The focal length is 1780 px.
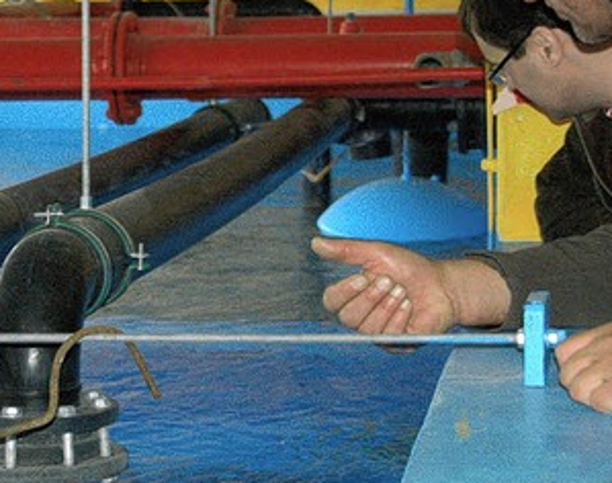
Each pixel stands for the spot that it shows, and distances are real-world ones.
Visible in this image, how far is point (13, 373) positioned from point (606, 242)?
94cm

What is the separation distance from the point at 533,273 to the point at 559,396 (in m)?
0.23

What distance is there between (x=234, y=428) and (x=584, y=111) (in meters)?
2.75

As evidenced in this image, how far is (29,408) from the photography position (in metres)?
2.49

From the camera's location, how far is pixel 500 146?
12.9ft

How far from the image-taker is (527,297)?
1.91 metres

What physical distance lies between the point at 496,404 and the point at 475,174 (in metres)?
10.1

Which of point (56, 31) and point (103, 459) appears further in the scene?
point (56, 31)

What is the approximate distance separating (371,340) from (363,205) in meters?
6.55

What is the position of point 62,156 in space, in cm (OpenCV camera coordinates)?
(-178, -62, 1289)

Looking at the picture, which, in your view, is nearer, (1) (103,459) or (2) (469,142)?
(1) (103,459)

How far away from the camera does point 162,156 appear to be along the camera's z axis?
4873 millimetres

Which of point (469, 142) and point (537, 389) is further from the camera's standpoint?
point (469, 142)

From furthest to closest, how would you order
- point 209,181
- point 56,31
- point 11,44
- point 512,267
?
point 56,31
point 11,44
point 209,181
point 512,267

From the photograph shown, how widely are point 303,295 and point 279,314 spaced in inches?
15.4

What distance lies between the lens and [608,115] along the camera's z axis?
2.96 metres

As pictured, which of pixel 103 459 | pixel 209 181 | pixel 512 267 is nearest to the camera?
pixel 512 267

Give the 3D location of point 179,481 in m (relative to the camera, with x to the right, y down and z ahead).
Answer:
(-0.34, 0.65, 4.78)

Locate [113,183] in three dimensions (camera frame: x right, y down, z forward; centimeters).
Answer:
(-47, -14, 435)

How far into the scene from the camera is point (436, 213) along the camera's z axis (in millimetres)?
8453

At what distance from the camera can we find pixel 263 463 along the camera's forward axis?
16.2 ft

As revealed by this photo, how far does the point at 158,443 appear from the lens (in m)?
5.15

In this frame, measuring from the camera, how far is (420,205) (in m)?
8.50
